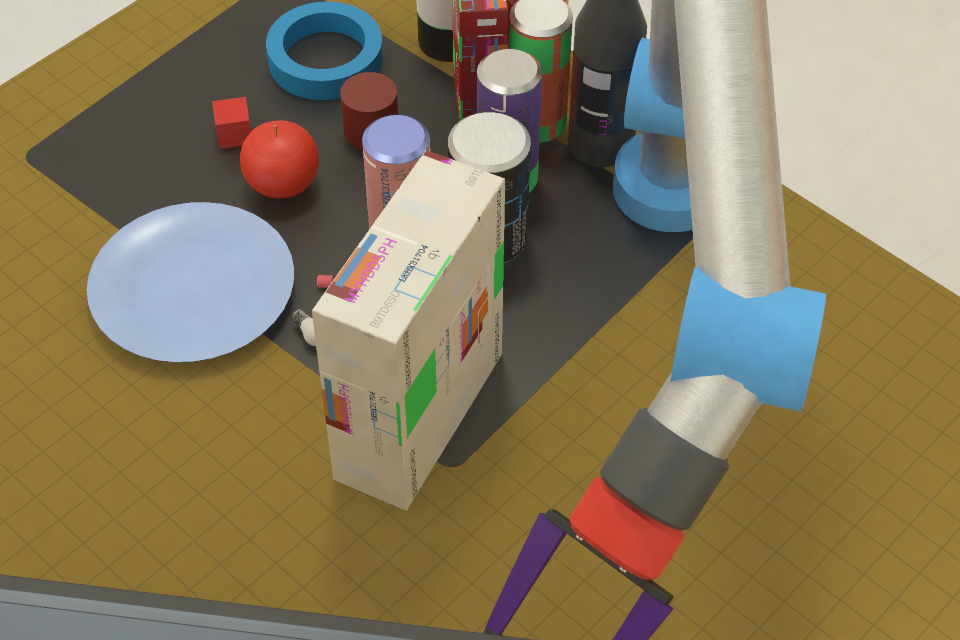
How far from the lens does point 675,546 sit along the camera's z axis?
3.341 ft

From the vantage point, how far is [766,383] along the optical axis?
3.245ft

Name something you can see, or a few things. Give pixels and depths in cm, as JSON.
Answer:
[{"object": "can", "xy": [551, 50], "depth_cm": 138.9}, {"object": "cylinder", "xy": [366, 103], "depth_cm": 144.4}]

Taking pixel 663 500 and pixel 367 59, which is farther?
pixel 367 59

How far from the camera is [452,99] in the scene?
151.4 centimetres

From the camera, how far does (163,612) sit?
26.28 inches

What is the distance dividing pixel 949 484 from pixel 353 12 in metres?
0.693

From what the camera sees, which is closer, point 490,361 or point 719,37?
point 719,37

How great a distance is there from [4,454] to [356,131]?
0.415 meters

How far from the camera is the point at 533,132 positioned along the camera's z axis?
4.534 feet

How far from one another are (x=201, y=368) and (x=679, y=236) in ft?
1.368

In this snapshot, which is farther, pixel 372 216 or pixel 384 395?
pixel 372 216

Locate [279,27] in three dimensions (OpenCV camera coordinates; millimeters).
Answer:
(-186, -271, 1538)

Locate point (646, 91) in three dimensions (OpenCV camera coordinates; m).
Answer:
(0.132, -0.182, 1.318)

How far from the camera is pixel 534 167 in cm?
142.0

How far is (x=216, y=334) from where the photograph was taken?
1337 millimetres

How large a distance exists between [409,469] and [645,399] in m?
0.212

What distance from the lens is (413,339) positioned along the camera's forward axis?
3.646ft
